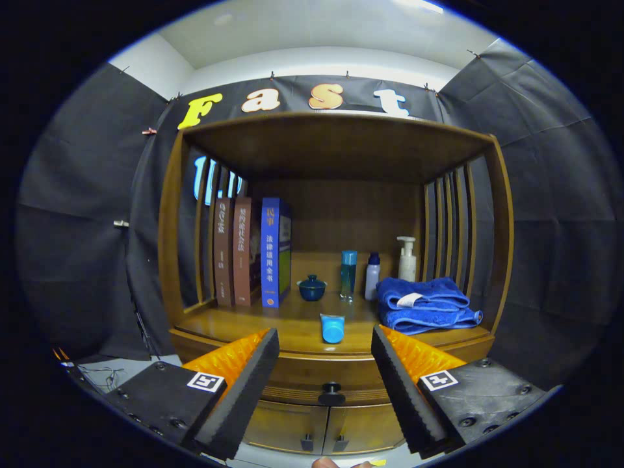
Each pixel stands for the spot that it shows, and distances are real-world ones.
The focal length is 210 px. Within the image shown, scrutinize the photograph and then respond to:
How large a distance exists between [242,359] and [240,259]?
0.36 m

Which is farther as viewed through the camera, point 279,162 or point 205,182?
point 279,162

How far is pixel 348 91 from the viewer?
39.20 inches

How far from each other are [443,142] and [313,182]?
1.286ft

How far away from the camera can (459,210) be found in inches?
14.74

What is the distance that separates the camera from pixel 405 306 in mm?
296

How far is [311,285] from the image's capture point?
1.584ft

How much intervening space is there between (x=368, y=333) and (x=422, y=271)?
341mm

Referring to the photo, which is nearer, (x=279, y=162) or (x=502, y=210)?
(x=502, y=210)

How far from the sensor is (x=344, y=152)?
39.4cm

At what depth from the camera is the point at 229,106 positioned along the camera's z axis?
1.00 m

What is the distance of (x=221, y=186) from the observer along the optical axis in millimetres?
473

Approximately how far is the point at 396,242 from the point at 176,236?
54.4cm

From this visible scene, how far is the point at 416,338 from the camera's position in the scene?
0.866 ft

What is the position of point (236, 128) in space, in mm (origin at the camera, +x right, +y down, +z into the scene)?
(-123, -195, 288)

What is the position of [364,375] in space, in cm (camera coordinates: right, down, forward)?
(7.0, 22.7, 22.8)

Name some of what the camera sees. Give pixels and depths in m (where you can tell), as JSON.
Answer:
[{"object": "dark lidded cup", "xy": [312, 287], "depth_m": 0.476}, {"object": "small white bottle", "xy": [372, 276], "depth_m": 0.489}, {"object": "dark round knob", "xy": [331, 389]}, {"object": "folded blue towel", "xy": [424, 304], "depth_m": 0.291}, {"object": "countertop", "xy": [268, 320], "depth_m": 0.357}, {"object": "pump bottle", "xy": [407, 259], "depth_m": 0.483}]

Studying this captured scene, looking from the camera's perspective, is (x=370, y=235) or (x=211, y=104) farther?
(x=211, y=104)
